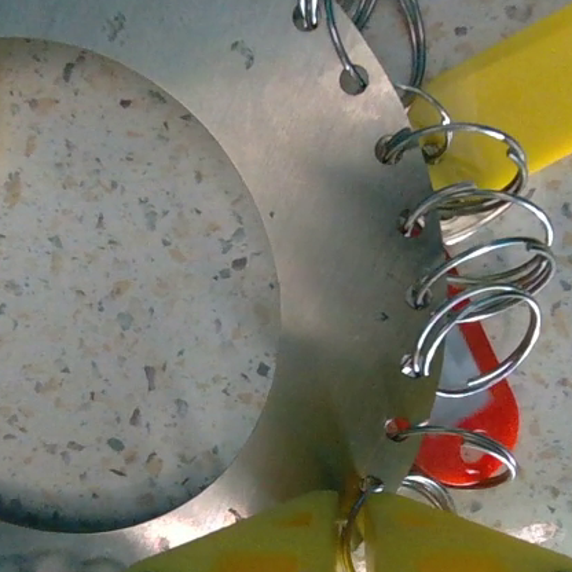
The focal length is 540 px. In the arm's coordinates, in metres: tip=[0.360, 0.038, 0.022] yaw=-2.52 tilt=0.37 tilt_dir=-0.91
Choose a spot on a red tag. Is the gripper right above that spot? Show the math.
Red tag: pixel (468, 447)
Where the gripper would land: (352, 490)
Offset right in the picture ≈ 0.022 m
Offset up in the picture ≈ 0.010 m
Picture right, in the arm's axes = (cos(yaw), sin(yaw)) = (cos(-2.52), sin(-2.52)) = (-0.813, -0.582)
Picture up, in the arm's axes = (-sin(yaw), cos(yaw)) = (0.582, -0.813)
Move = offset right * picture right + offset up * picture up = 0.022 * (-0.813, -0.582) + 0.010 * (0.582, -0.813) = (-0.012, -0.021) m
Target = tip + move = (0.360, 0.038) + (-0.012, -0.021) = (0.348, 0.017) m
Distance to move = sqrt((-0.012)^2 + (-0.021)^2) = 0.024 m
Lined up (within 0.02 m)? 0.024 >= 0.02, so no
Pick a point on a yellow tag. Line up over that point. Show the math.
Yellow tag: pixel (550, 77)
Where the gripper would land: (352, 490)
Offset right in the picture ≈ 0.034 m
Offset up in the picture ≈ 0.075 m
Picture right, in the arm's axes = (cos(yaw), sin(yaw)) = (cos(-2.52), sin(-2.52)) = (-0.813, -0.582)
Picture up, in the arm's axes = (-sin(yaw), cos(yaw)) = (0.582, -0.813)
Move = offset right * picture right + offset up * picture up = 0.034 * (-0.813, -0.582) + 0.075 * (0.582, -0.813) = (0.016, -0.081) m
Target = tip + move = (0.360, 0.038) + (0.016, -0.081) = (0.376, -0.043) m
Distance to move = sqrt(0.016^2 + (-0.081)^2) = 0.083 m
Lined up already (within 0.02 m)? 0.083 >= 0.02, so no
